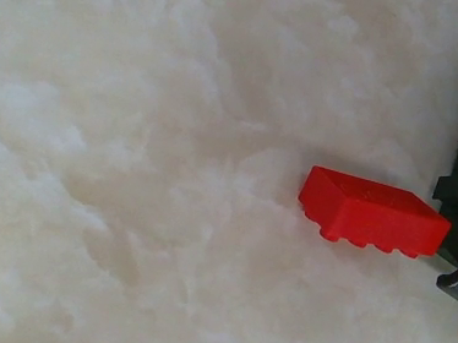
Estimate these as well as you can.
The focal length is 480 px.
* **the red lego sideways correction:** 2.4 in to the right
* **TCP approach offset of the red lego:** 4.1 in
